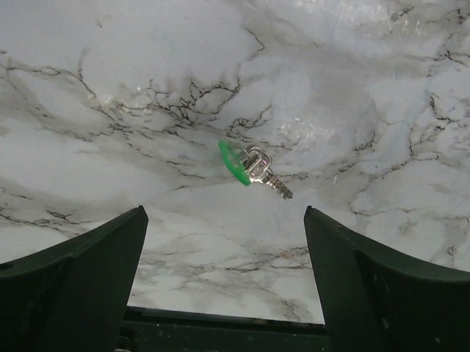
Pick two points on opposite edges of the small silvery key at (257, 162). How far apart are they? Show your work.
Physical size: about 2.7 cm
Edges: (250, 183), (262, 149)
Size in the image = sqrt((262 - 250)^2 + (183 - 149)^2) = 36 px
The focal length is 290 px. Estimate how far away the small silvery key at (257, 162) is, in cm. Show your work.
Depth = focal length * physical size / size in the image = 290 * 2.7 / 36 = 21.8 cm
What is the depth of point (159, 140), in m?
0.20
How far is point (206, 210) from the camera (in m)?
0.23
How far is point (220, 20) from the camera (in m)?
0.16
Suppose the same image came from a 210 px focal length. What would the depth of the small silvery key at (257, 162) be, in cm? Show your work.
Depth = focal length * physical size / size in the image = 210 * 2.7 / 36 = 15.8 cm
